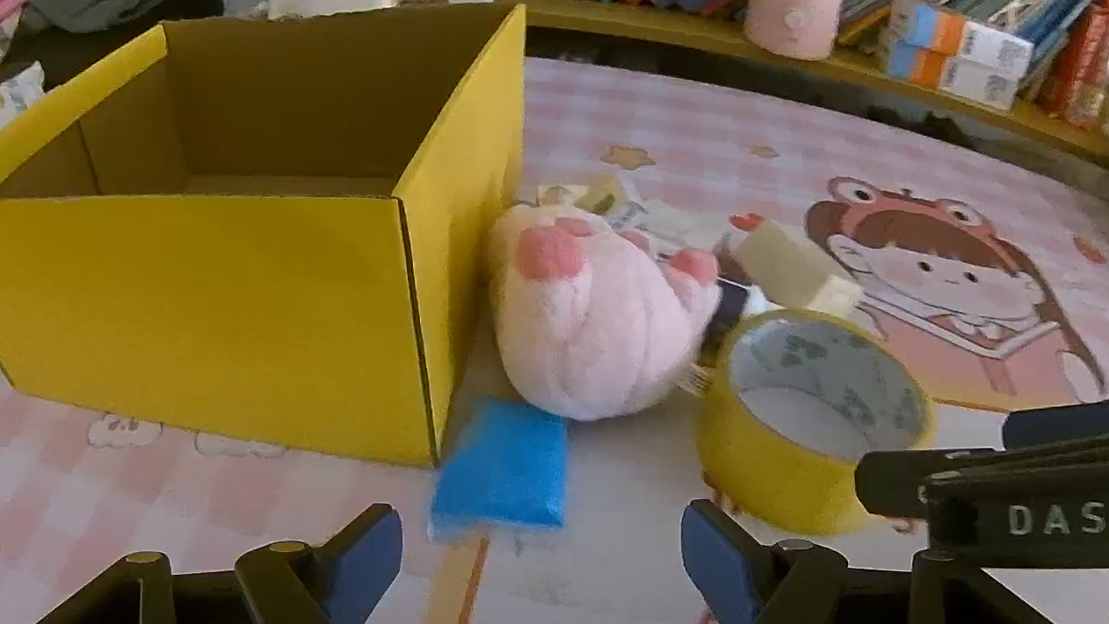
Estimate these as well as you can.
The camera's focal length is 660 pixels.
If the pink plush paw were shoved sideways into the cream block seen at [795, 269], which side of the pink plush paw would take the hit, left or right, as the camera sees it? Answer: right
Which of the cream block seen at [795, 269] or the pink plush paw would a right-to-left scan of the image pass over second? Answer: the pink plush paw
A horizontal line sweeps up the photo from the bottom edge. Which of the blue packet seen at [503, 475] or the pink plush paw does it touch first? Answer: the blue packet
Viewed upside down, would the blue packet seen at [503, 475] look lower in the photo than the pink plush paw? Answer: no
